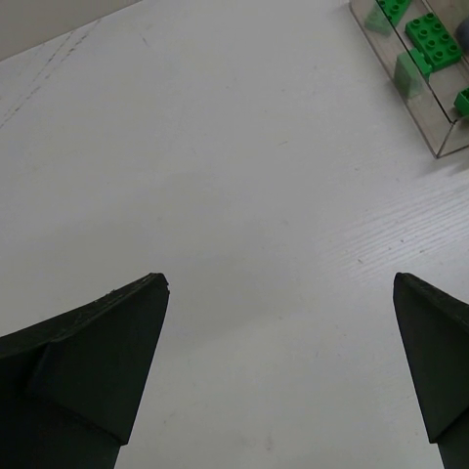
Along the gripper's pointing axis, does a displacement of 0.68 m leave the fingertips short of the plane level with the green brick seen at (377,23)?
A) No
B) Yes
A
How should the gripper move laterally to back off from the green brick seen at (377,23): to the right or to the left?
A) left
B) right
A
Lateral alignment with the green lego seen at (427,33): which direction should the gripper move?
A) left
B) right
B
